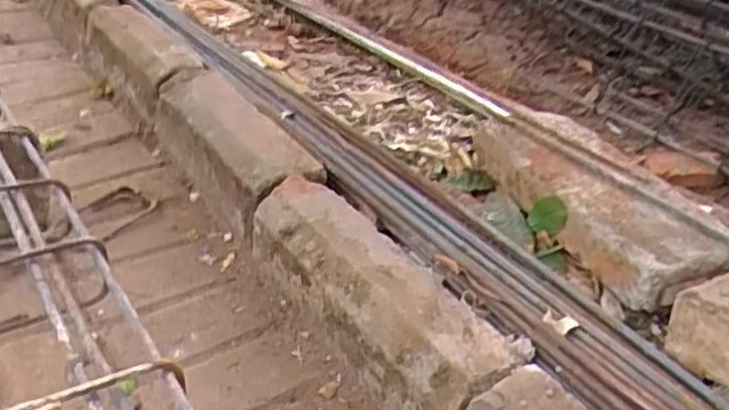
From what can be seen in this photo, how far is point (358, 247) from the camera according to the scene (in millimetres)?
802

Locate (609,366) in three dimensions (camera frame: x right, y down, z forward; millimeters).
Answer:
(232, 153, 661)

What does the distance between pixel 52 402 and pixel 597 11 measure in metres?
1.86

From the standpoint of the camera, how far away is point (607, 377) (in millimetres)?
655

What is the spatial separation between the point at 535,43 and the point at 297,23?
0.89 meters

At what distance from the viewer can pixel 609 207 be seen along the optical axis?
841mm

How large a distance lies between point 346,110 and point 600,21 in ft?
3.53

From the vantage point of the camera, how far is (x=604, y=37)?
6.387ft

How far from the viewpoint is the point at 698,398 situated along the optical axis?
24.78 inches

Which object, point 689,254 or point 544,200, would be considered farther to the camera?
point 544,200

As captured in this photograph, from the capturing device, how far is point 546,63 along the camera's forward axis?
196.9 cm

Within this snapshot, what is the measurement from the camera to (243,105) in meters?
1.04

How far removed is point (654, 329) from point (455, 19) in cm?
152.0

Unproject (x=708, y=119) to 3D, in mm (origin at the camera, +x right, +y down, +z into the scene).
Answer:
(820, -203, 1654)

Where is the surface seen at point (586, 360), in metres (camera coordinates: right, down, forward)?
(0.213, 0.150, 0.672)

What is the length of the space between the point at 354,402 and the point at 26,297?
1.392 feet

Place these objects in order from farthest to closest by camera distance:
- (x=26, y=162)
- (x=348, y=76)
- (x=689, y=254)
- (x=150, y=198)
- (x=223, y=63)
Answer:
(x=348, y=76) → (x=223, y=63) → (x=150, y=198) → (x=26, y=162) → (x=689, y=254)

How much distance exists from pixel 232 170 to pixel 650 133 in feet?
3.73

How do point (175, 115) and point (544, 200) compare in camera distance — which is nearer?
point (544, 200)

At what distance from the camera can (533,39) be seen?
2.06m

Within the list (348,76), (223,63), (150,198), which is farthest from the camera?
(348,76)

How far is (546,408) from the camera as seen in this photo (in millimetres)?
627

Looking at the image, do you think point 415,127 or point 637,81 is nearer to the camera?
point 415,127
